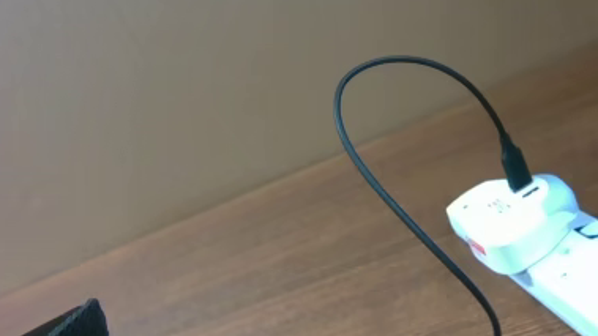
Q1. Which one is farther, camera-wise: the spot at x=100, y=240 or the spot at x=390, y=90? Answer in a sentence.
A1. Between the spot at x=100, y=240 and the spot at x=390, y=90, the more distant from the lens is the spot at x=100, y=240.

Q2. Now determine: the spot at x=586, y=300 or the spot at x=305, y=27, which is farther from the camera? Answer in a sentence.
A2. In terms of distance to the camera, between the spot at x=586, y=300 and the spot at x=305, y=27 the larger belongs to the spot at x=305, y=27.

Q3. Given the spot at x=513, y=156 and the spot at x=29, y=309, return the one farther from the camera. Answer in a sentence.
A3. Out of the spot at x=513, y=156 and the spot at x=29, y=309, the one further from the camera is the spot at x=29, y=309.

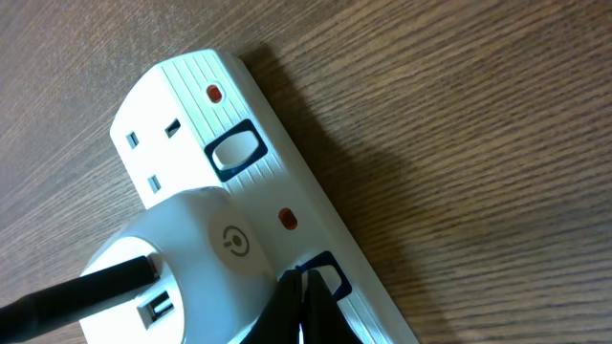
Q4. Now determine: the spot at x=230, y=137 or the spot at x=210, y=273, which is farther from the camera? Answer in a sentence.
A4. In terms of distance to the camera, between the spot at x=230, y=137 and the spot at x=210, y=273 the larger belongs to the spot at x=230, y=137.

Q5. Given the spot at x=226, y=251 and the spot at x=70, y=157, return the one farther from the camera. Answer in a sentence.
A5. Out of the spot at x=226, y=251 and the spot at x=70, y=157, the one further from the camera is the spot at x=70, y=157.

